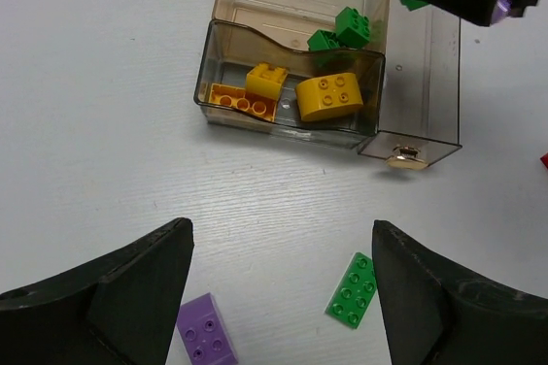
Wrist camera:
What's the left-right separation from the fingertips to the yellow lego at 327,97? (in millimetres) Right by 36 millimetres.
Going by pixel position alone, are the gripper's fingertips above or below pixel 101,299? Above.
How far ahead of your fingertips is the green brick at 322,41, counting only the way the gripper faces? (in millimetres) 271 millimetres.
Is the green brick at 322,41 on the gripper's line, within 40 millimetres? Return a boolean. False
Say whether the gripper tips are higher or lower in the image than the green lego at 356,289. Higher.
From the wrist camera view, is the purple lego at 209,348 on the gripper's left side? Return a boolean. True
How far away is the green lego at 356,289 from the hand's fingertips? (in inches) 9.0 inches.
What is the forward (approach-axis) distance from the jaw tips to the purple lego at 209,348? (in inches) 0.3 inches.
